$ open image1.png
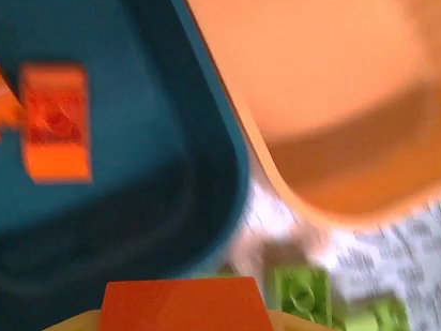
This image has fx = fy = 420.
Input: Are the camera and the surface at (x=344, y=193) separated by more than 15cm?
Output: Yes.
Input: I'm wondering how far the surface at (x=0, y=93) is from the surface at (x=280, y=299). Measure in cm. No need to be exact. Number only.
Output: 19
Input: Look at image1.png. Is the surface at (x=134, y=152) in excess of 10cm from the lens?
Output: Yes.
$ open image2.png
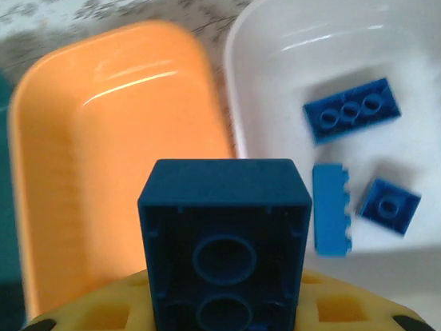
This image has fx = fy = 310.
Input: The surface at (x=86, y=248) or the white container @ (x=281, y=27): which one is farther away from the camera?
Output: surface at (x=86, y=248)
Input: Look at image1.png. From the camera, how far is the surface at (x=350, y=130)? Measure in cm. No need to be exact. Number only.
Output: 28
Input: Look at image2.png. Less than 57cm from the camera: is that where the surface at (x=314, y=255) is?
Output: Yes.
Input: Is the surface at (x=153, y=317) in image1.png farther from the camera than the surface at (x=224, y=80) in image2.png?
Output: No.
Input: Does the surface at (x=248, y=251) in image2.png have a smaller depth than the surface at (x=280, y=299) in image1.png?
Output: Yes.
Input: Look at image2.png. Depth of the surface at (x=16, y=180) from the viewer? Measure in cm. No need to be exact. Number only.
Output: 24
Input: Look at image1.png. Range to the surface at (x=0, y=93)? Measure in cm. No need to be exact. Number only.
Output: 20
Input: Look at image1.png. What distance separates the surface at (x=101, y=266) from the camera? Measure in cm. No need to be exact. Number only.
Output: 23
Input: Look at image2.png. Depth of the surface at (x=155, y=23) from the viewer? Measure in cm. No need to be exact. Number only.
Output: 23
